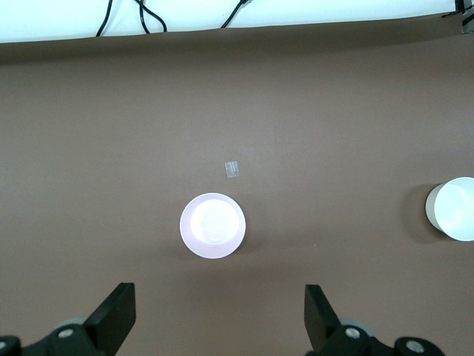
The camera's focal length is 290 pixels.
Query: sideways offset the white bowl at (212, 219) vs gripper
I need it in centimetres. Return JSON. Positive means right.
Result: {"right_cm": -4}
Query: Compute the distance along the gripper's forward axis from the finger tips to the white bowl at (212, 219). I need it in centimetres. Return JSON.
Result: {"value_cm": 40}
